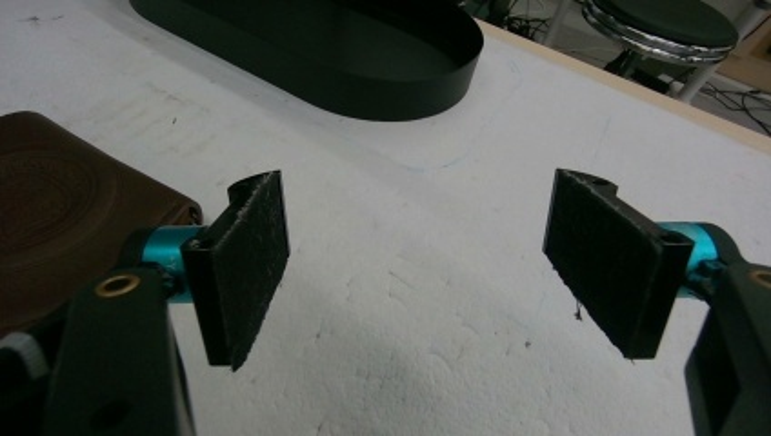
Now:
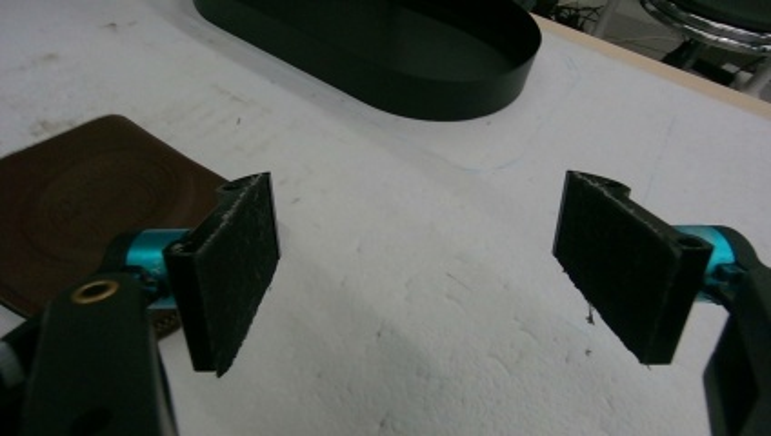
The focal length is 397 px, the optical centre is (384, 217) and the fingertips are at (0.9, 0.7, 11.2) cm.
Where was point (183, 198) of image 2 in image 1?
[102, 200]
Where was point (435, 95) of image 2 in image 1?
[379, 94]
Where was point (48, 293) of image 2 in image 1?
out of view
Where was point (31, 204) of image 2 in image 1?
out of view
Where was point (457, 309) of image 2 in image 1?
[399, 307]
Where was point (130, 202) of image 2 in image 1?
[41, 205]
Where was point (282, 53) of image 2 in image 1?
[224, 52]
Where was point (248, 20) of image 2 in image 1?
[186, 18]
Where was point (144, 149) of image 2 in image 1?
[62, 149]
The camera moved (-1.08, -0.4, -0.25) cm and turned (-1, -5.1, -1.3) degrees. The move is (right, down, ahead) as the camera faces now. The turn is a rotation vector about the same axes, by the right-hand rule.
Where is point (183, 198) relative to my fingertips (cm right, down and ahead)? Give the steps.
Same point in image 1: (102, 200)
Lens distortion: small
Corrected for the turn = (102, 200) rotated by (1, 5.1, 1.3) degrees = (152, 189)
Disparity in x = 152 - 183 = -31 px
Pixels from centre = 152 - 384 = -232 px
Depth = (focal length * move right - pixels from centre * move ahead) / disparity = (397 * (-1.08) - (-232) * (-0.25)) / (-31) = (-428.76 - 58) / (-31) = -486.76 / (-31) = 15.7 cm
Right of the camera = (x - centre x) * depth / focal length = (183 - 384) * 15.7 / 397 = -7.9 cm
Down from the camera = (y - centre y) * depth / focal length = (198 - 217) * 15.7 / 397 = -0.8 cm
From the fingertips = (right, down, depth) - fingertips = (-7.9, -0.8, 15.7) - (0.9, 0.7, 11.2) = (-8.8, -1.5, 4.5) cm
Between the fingers? no
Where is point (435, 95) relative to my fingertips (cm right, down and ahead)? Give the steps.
Same point in image 1: (379, 94)
Lens distortion: small
Corrected for the turn = (379, 94) rotated by (1, 5.1, 1.3) degrees = (417, 86)
Disparity in x = 417 - 435 = -18 px
Pixels from centre = 417 - 384 = 33 px
Depth = (focal length * move right - pixels from centre * move ahead) / disparity = (397 * (-1.08) - 33 * (-0.25)) / (-18) = (-428.76 - (-8.25)) / (-18) = -420.51 / (-18) = 23.4 cm
Right of the camera = (x - centre x) * depth / focal length = (435 - 384) * 23.4 / 397 = 3.0 cm
Down from the camera = (y - centre y) * depth / focal length = (95 - 217) * 23.4 / 397 = -7.2 cm
From the fingertips = (right, down, depth) - fingertips = (3.0, -7.2, 23.4) - (0.9, 0.7, 11.2) = (2.1, -7.9, 12.2) cm
Between the fingers? no
